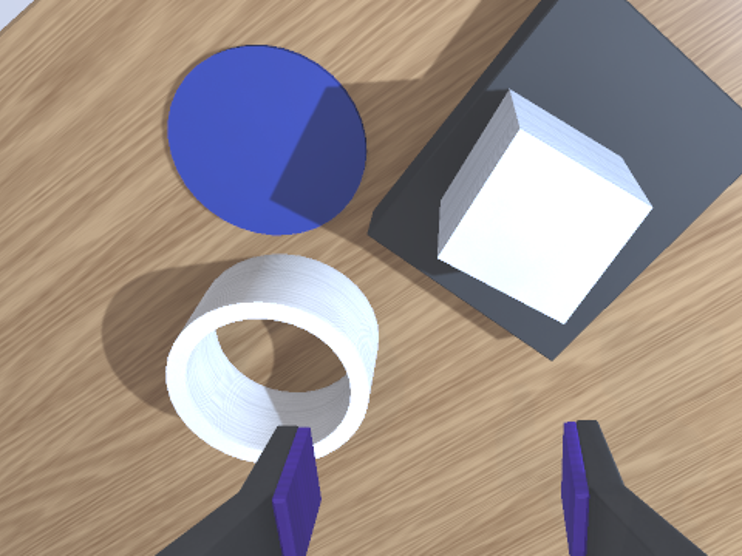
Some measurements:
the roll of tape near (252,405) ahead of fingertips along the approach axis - 20.5 centimetres
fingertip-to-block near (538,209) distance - 13.9 centimetres
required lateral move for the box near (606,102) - right
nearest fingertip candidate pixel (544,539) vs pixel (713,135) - pixel (713,135)
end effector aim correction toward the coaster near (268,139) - left 8.8 centimetres, up 0.3 centimetres
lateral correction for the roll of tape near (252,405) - left
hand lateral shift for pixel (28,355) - left 23.0 centimetres
